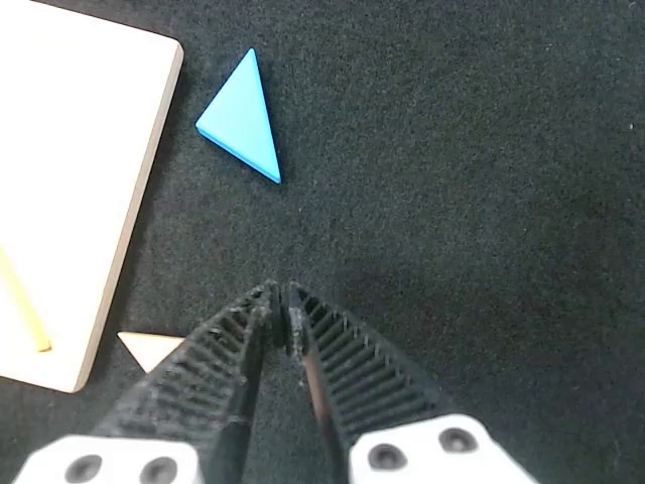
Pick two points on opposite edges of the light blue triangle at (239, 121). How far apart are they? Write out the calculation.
Real size ≈ 2.4 cm
Edges: (197, 130), (268, 115)
Apparent size = √((268 − 197)² + (130 − 115)²) = 73 px
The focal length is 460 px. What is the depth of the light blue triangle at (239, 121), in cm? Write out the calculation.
Distance from the camera = focal length × real size ÷ apparent size = 460 × 2.4 ÷ 73 = 15.1 cm
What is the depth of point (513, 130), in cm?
16.9
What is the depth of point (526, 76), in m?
0.172
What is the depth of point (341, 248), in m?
0.160
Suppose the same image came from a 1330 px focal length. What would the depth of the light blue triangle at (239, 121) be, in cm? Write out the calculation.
Distance from the camera = focal length × real size ÷ apparent size = 1330 × 2.4 ÷ 73 = 43.7 cm
